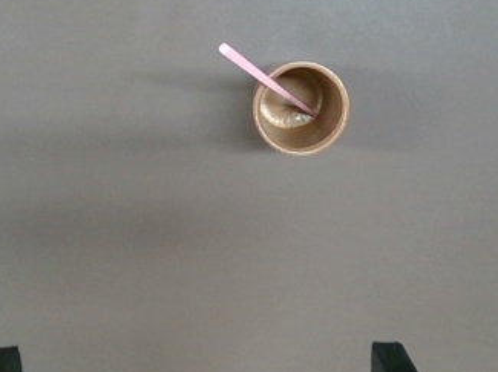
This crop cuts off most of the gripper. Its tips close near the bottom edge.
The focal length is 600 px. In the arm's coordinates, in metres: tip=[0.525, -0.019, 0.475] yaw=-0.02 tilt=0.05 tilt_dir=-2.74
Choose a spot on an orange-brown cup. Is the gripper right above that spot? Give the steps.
Orange-brown cup: at (299, 135)
Spot straight below the gripper: (241, 134)
Error right in the picture ≈ 0.059 m
Error up in the picture ≈ 0.005 m
Picture right, in the arm's axes = (cos(yaw), sin(yaw)) = (cos(-0.02), sin(-0.02)) = (1.000, -0.020)
Picture up, in the arm's axes = (-sin(yaw), cos(yaw)) = (0.020, 1.000)
Move = error right · picture right + error up · picture up = 0.059 · (1.000, -0.020) + 0.005 · (0.020, 1.000) = (0.059, 0.004) m
Target = tip + move = (0.525, -0.019) + (0.059, 0.004) = (0.584, -0.015) m
Distance to move = √(0.059² + 0.004²) = 0.059 m
Lined up (within 0.02 m)? 0.059 ≥ 0.02, so no
